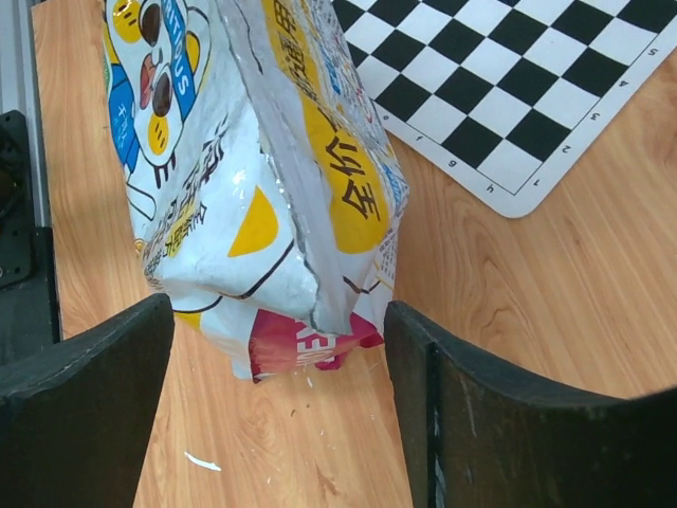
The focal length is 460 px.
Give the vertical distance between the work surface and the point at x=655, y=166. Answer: 0.0 inches
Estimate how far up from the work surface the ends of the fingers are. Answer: 8.8 inches
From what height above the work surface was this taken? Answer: 14.5 inches
